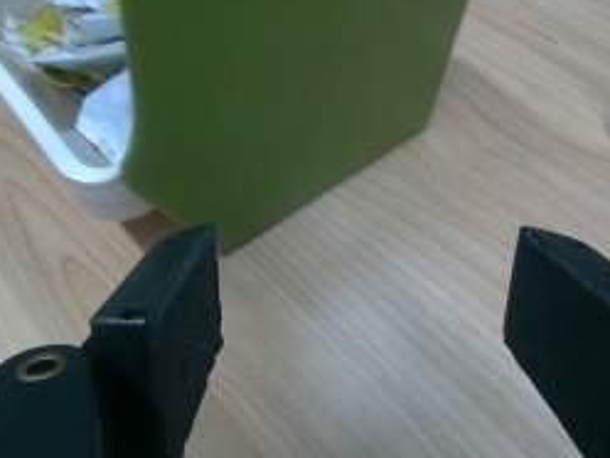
Q: what's the gap in depth from the lid at (284, 57) to point (495, 158)
A: 9.8 cm
Q: I'm trying to tell which is farther from the camera, point (466, 173) or point (316, 52).
A: point (466, 173)
Q: Give the depth of point (217, 212) relative to the camera.
A: 18.3 cm
Q: What's the z-distance of point (498, 454) from the camera?
A: 17.0 cm
Q: Point (185, 112) and the lid at (284, 57): distance?
A: 3.4 cm
Q: Let me know the depth of point (185, 112).
A: 14.1 cm
